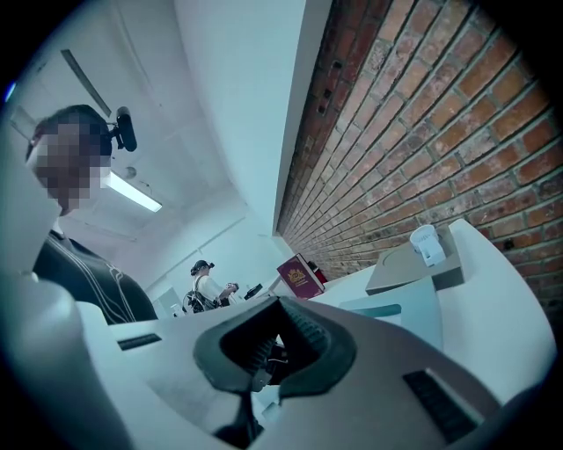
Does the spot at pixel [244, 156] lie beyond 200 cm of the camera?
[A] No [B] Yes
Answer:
A
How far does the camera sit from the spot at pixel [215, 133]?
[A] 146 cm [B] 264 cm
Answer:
A
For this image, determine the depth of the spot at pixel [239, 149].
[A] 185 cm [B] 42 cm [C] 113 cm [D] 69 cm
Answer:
C
